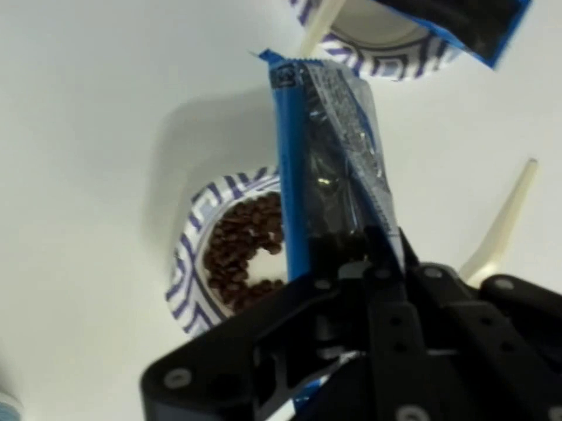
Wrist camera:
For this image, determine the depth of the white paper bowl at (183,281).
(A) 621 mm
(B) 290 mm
B
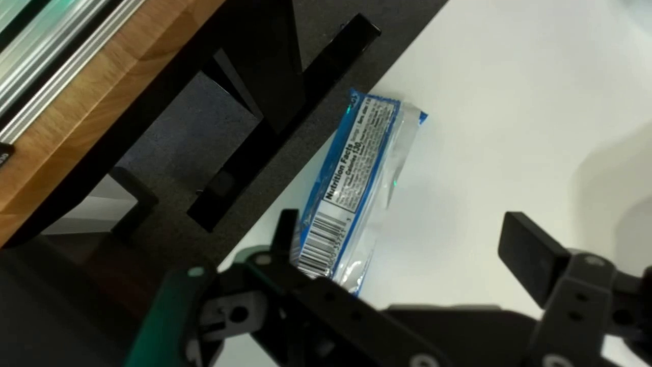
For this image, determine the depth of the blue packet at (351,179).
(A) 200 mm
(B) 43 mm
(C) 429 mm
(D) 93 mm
A
